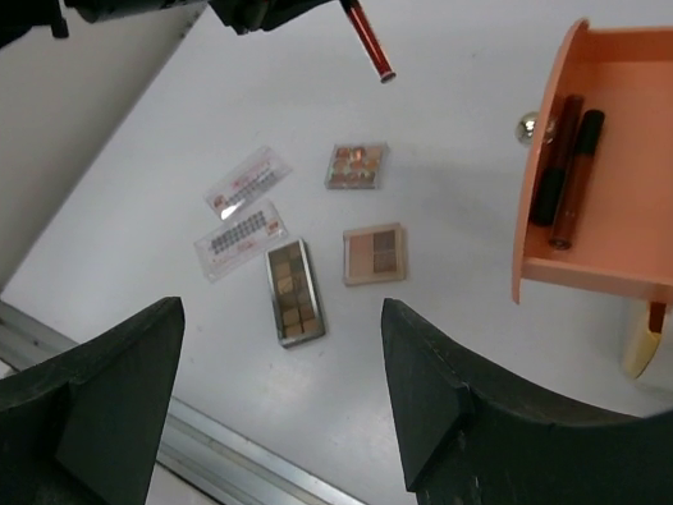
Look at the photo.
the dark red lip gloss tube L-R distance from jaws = 4.3cm right
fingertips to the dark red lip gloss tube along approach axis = 32.5cm
